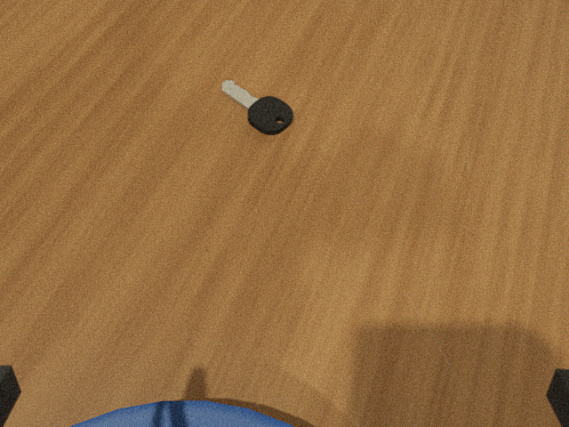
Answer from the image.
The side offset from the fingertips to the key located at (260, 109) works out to 0.4in left.
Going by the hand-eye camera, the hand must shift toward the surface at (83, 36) up.
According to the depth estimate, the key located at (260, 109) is 8.8in from the camera.
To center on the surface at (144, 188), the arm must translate left.
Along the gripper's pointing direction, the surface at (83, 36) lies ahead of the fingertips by 7.5in.
